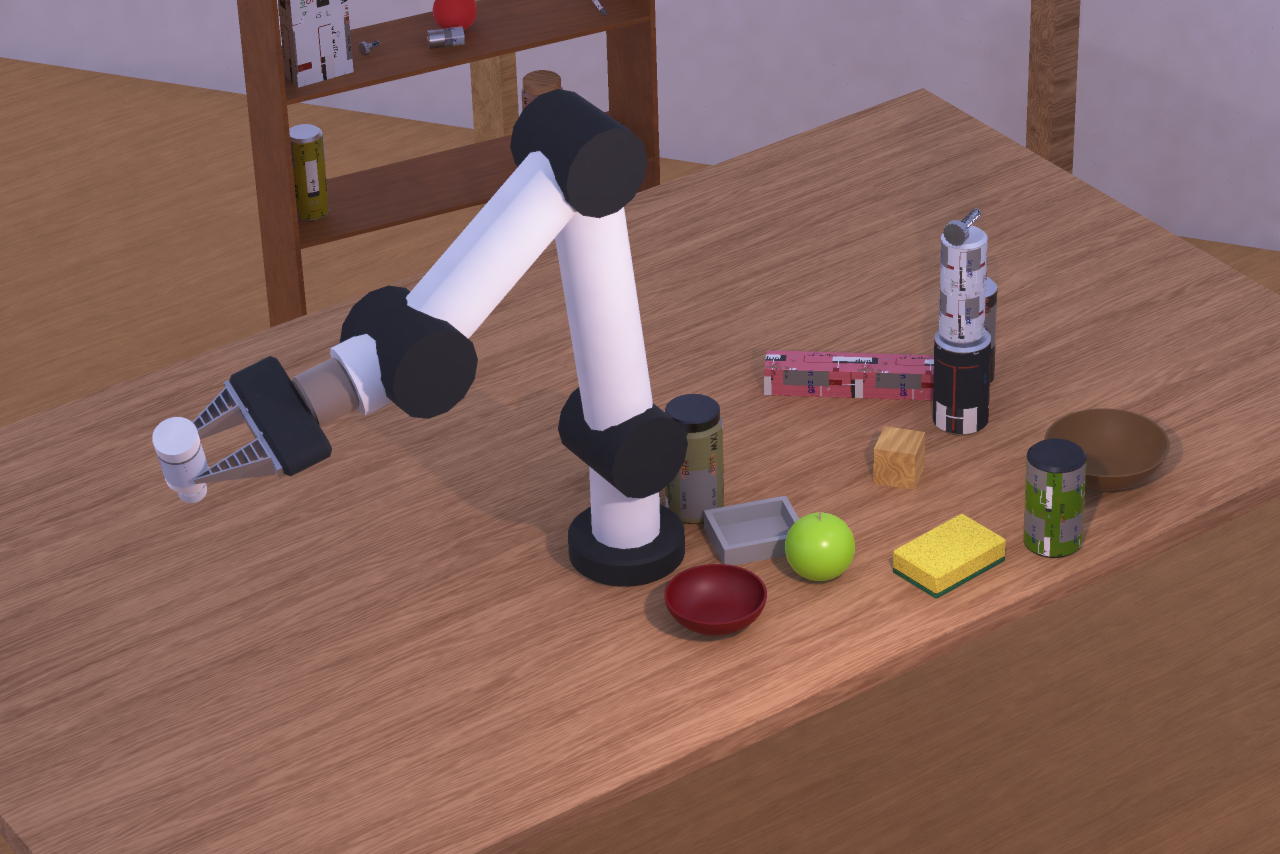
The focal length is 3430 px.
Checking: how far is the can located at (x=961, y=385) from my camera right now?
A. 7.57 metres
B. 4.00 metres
B
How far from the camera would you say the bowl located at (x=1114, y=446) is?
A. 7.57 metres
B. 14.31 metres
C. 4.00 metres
C
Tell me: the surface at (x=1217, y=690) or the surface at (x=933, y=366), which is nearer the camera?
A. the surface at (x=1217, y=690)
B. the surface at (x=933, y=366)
B
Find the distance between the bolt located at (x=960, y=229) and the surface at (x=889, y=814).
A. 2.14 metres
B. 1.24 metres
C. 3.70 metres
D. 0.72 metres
B
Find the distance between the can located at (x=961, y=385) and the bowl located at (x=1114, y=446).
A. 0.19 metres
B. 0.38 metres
A
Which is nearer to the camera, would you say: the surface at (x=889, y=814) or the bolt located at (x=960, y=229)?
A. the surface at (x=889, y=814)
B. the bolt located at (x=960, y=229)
B
